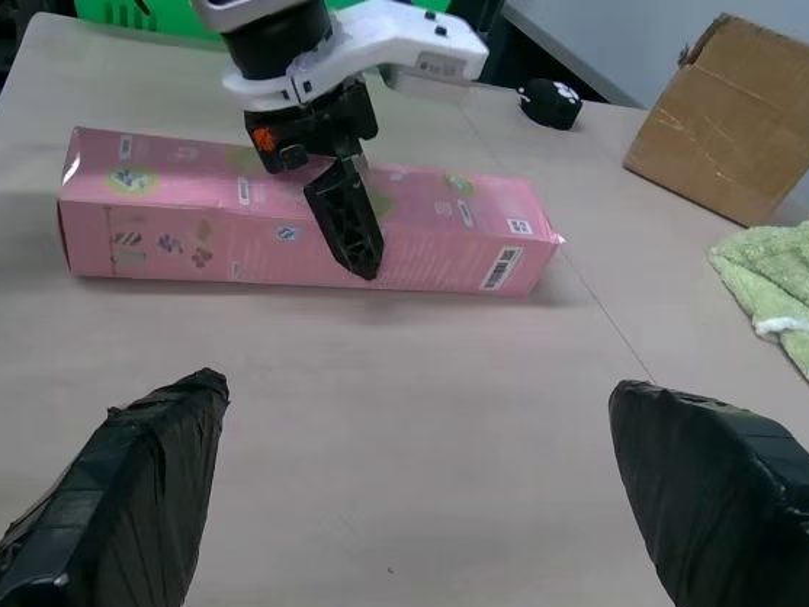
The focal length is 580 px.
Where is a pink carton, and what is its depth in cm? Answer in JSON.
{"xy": [153, 206], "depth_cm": 28.2}
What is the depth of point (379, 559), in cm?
22.0
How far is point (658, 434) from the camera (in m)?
0.086
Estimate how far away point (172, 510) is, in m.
0.075
